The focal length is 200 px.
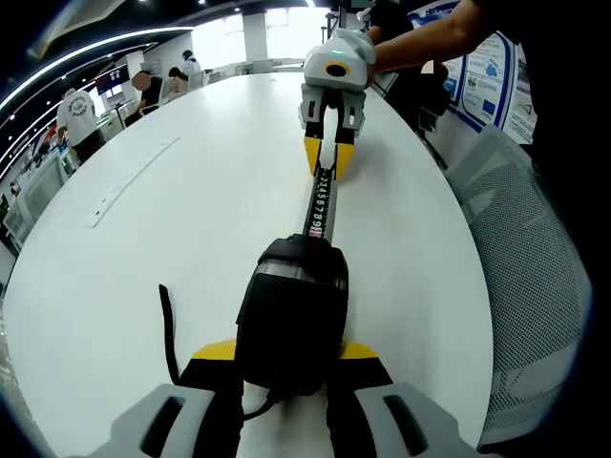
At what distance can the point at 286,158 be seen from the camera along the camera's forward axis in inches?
11.37

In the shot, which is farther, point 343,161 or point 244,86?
point 244,86

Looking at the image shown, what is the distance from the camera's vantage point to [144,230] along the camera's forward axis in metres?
0.208

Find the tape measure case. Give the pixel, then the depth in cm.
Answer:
[290,316], 7.2 cm

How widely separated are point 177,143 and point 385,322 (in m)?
0.488

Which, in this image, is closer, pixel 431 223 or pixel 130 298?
pixel 130 298

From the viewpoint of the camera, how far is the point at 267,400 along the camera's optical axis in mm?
108

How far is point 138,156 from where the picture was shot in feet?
1.151

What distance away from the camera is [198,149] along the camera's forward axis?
328 millimetres

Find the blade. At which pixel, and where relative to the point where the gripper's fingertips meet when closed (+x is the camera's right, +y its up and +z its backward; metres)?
(322,203), offset (0.026, 0.099, -0.101)

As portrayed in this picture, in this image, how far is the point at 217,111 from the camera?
0.486 metres

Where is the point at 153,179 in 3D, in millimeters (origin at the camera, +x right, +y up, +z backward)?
(-244, 105, -276)

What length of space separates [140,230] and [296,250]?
235 millimetres

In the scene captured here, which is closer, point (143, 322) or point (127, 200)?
point (143, 322)

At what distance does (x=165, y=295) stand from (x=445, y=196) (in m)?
0.385

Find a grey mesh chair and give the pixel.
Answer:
(524, 286)

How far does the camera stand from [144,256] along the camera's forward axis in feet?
0.609

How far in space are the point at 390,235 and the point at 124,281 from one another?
30.0cm

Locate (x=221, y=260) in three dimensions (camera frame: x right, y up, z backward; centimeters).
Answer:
(-6.9, -1.9, -18.4)

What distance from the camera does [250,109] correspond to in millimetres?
471
